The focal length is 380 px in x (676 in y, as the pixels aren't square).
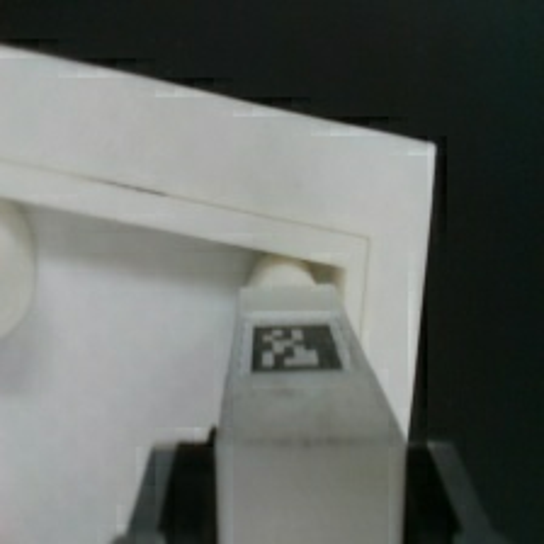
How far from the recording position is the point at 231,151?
0.421 feet

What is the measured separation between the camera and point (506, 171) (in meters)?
0.163

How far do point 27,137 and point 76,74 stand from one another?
0.020 meters

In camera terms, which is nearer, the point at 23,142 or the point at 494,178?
the point at 23,142

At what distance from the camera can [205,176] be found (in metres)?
0.129

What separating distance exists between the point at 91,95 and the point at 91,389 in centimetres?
7.1

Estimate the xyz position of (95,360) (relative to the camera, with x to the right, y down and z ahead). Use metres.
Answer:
(-0.074, 0.022, 0.159)

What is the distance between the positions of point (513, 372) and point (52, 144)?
191 mm

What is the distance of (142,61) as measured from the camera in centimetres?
14.9

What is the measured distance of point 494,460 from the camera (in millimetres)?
175

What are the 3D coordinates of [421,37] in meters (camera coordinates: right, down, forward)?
(0.059, -0.052, 0.156)

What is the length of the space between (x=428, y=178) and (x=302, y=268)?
0.047m

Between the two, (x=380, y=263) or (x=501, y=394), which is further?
(x=501, y=394)

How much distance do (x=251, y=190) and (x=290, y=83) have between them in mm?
39

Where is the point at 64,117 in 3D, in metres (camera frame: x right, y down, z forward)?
(-0.069, -0.027, 0.125)

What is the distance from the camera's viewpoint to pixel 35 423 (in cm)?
16.0

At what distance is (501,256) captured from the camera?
166 millimetres

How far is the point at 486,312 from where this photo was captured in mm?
168

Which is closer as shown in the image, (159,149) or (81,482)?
(159,149)

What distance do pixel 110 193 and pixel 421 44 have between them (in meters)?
0.123

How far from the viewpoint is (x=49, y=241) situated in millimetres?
153
